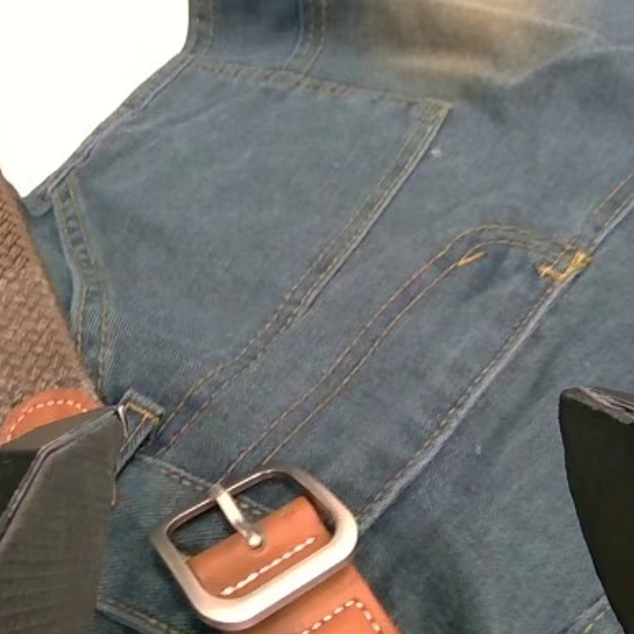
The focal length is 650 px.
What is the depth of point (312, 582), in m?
0.158
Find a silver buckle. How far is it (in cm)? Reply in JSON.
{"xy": [224, 613], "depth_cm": 15.2}
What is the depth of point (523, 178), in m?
0.263
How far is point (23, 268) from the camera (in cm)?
21.8
